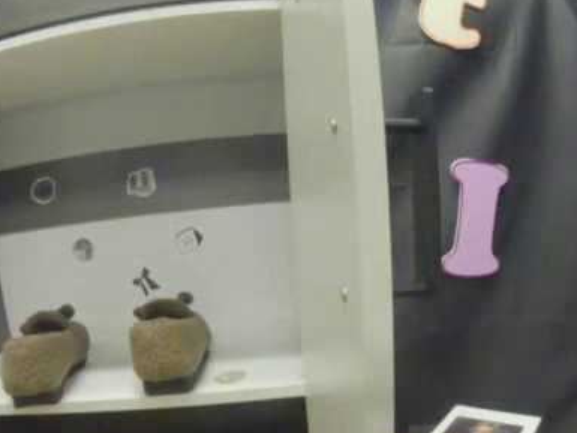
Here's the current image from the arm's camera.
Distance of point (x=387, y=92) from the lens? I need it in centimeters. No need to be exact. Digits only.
104
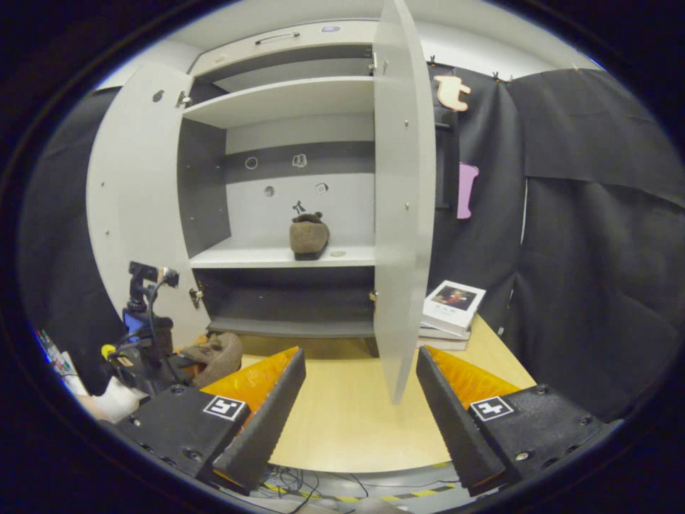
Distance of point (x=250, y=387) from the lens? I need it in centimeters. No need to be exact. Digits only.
9
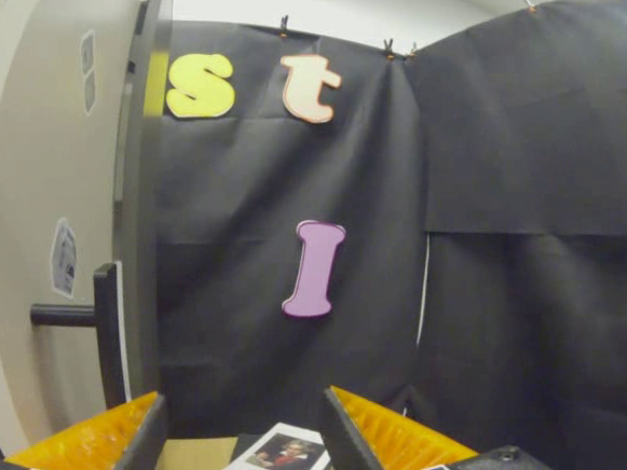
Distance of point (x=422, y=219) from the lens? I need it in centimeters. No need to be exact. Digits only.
101
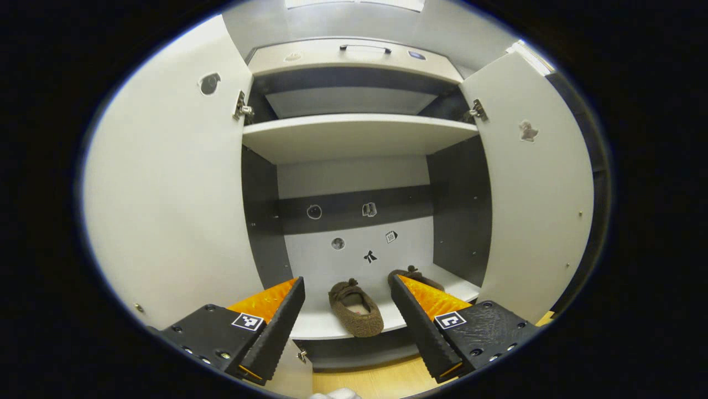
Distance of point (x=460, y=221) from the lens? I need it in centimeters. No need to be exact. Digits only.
43
